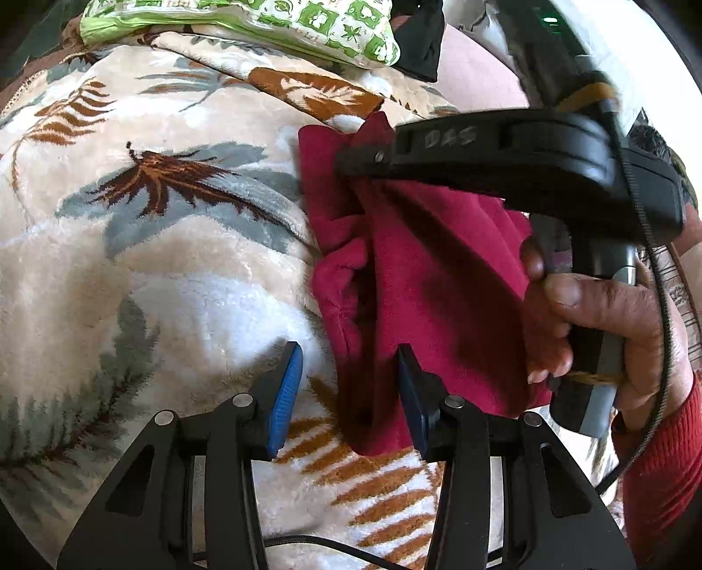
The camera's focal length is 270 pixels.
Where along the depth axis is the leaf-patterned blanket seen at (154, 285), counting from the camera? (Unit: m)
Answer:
0.101
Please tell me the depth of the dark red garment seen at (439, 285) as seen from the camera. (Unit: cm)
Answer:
14.6
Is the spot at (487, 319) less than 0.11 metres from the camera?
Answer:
No
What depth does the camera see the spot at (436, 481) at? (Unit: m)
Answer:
0.126
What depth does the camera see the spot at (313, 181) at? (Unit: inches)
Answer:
6.5
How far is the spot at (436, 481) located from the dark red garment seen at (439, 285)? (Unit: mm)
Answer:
120
